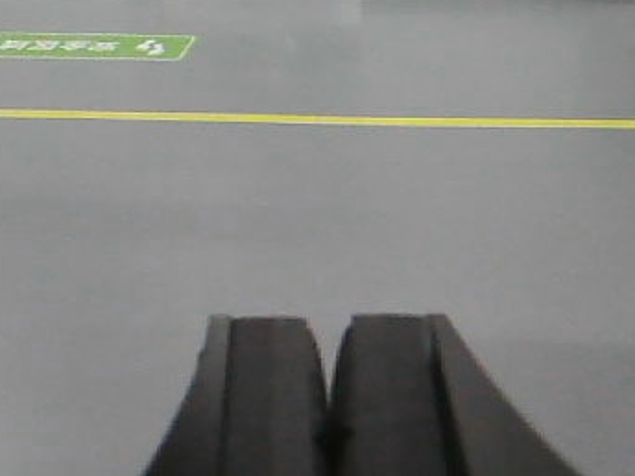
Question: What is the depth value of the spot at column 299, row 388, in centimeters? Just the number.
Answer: 12.7

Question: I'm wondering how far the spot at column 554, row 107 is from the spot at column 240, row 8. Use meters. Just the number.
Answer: 1.375

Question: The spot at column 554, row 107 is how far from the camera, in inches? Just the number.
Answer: 97.6

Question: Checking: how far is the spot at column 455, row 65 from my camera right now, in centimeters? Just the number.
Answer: 277.4

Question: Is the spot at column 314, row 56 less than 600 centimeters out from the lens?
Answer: Yes.

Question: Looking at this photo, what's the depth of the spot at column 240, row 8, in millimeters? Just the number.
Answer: 3350

